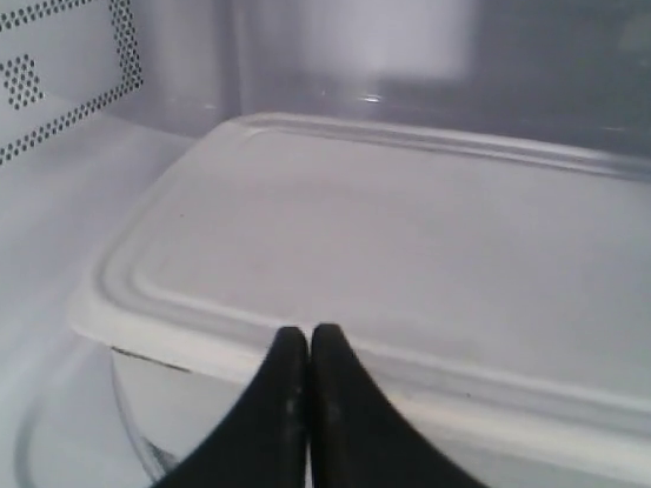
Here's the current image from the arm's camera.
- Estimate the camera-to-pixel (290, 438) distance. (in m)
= 0.078
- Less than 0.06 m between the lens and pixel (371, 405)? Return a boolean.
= false
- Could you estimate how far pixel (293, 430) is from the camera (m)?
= 0.080
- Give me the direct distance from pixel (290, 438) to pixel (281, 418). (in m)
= 0.005
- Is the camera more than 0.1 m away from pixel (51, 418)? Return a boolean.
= true
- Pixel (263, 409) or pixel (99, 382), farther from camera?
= pixel (99, 382)
